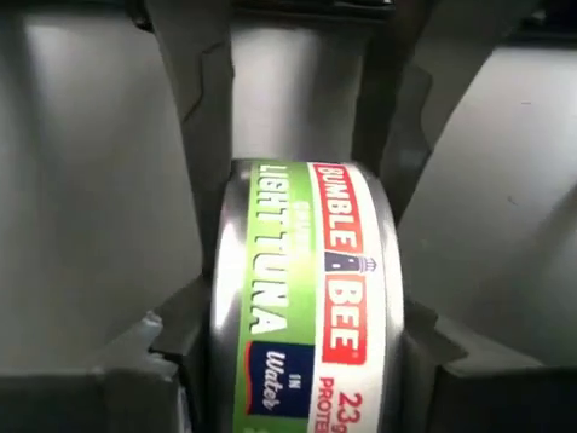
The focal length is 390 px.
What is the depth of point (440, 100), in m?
0.088
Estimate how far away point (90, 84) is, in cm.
30.2
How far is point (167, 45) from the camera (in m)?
0.085
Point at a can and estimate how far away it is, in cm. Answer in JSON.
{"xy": [309, 301], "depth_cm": 7.2}
